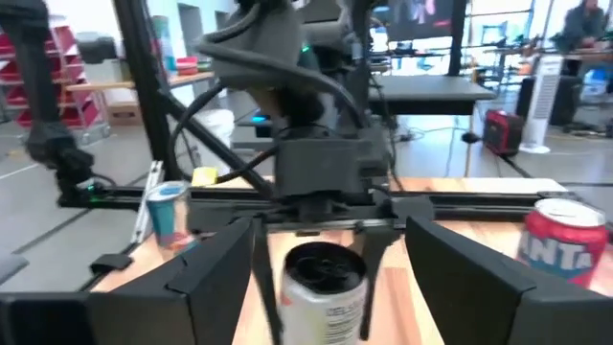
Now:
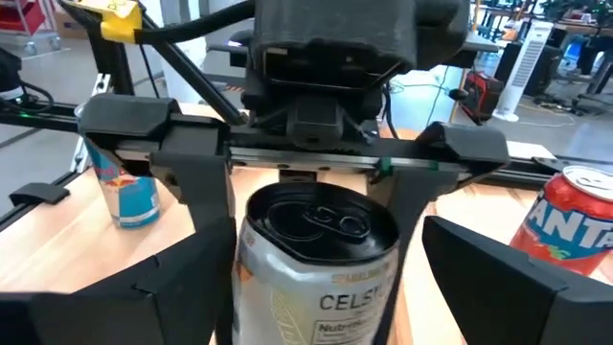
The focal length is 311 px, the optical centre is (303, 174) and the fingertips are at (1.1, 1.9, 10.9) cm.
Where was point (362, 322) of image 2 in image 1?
[350, 320]
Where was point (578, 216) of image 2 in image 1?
[553, 242]
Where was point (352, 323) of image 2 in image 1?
[344, 321]
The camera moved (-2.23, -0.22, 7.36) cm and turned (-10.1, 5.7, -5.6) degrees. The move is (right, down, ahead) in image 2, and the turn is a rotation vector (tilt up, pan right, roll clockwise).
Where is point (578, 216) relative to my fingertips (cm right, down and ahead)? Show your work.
Same point in image 1: (553, 242)
Lens distortion: small
Corrected for the turn = (553, 242) rotated by (10.1, -5.7, 5.6) degrees = (496, 204)
Disparity in x = 496 - 578 = -82 px
Pixels from centre = 496 - 303 = 193 px
Depth = (focal length * move right - pixels from centre * move ahead) / disparity = (311 * (-2.23) - 193 * 7.36) / (-82) = (-693.53 - 1420.48) / (-82) = -2114.01 / (-82) = 25.8 cm
Right of the camera ≈ 23.1 cm
Down from the camera ≈ 3.5 cm
Offset = (right, down, depth) - fingertips = (23.1, 3.5, 25.8) - (1.1, 1.9, 10.9) = (22.0, 1.6, 14.9) cm
Between the fingers? no
